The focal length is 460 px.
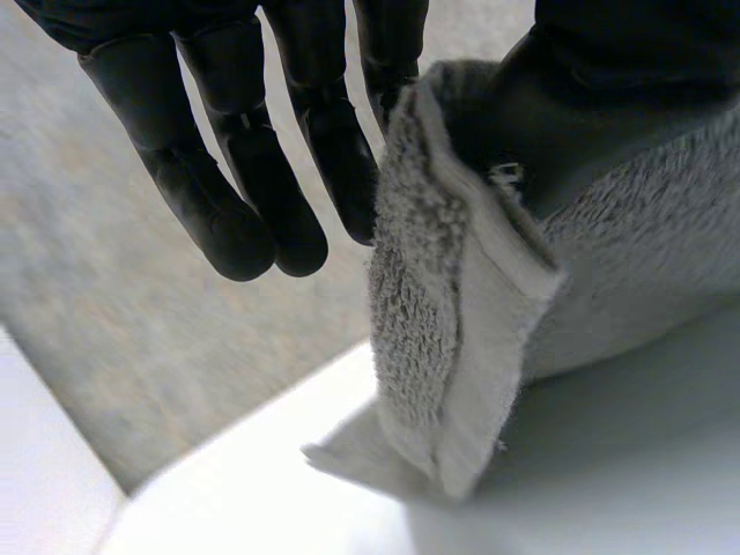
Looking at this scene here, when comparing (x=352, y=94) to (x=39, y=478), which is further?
(x=352, y=94)

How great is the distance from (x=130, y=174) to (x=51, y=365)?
270mm

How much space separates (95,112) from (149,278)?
0.749 feet

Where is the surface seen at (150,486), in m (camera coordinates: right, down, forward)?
(-0.290, 0.270, 0.592)

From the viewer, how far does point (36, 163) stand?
578mm

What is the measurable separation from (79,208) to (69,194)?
21 millimetres

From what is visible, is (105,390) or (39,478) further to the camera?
(105,390)

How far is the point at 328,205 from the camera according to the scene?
0.65 meters

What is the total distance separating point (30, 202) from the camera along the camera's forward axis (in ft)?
1.89

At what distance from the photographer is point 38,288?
0.58 metres

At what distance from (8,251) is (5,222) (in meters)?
0.04

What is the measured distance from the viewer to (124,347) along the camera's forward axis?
23.57 inches

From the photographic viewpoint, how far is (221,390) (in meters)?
0.62

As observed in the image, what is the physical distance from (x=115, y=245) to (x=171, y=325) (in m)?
0.13

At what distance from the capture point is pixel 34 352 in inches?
22.71

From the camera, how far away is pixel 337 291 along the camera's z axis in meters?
0.66

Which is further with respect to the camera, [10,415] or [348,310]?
[348,310]

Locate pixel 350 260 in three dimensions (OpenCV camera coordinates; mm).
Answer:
(-29, -30, 660)

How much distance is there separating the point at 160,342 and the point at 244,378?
0.12 meters

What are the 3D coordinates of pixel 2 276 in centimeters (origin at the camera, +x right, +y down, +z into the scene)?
(-46.7, -0.6, 57.1)

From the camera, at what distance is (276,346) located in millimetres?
638
